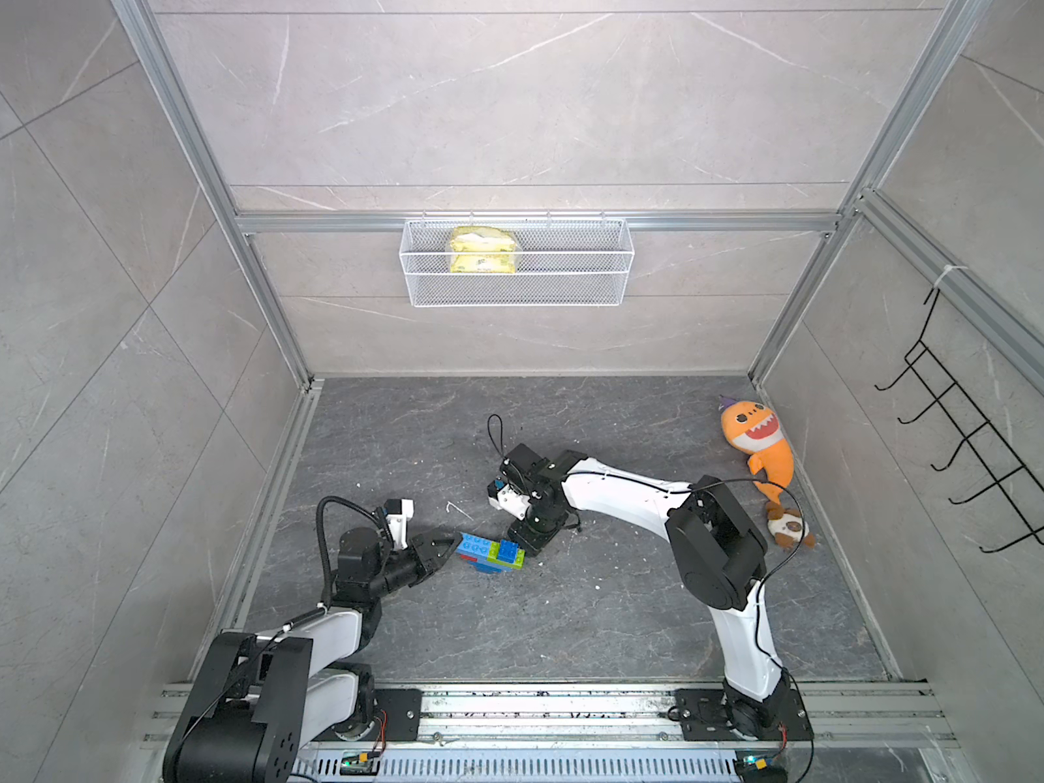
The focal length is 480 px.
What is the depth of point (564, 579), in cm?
89.5
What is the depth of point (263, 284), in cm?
102.7
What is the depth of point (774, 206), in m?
0.93
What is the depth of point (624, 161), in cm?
86.0
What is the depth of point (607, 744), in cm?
73.0
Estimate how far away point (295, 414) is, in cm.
122.8
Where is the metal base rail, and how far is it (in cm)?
(636, 732), 74.1 cm
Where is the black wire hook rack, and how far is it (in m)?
(921, 359), 0.773 m
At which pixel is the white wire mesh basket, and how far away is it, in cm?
(444, 263), 90.7 cm
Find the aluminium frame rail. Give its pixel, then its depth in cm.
(241, 216), 93.0 cm
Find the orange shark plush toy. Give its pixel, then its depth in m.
(754, 430), 1.019 m
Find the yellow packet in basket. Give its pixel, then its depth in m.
(464, 239), 0.880 m
